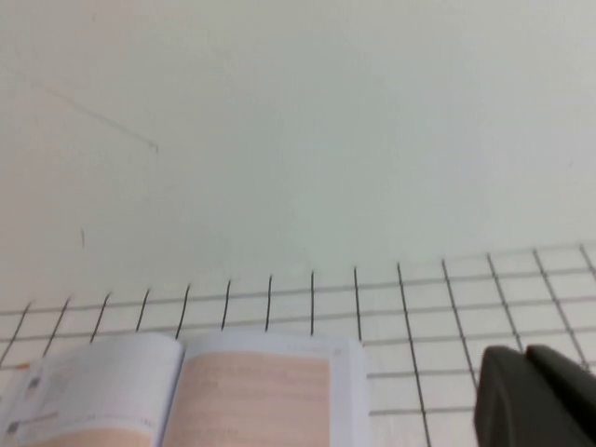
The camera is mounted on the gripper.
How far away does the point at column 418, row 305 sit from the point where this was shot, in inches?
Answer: 23.2 in, roughly.
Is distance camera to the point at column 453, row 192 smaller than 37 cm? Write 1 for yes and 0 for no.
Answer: 0
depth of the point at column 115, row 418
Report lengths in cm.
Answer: It's 53.2 cm away.
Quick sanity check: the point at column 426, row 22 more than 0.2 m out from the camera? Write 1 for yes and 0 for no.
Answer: 1
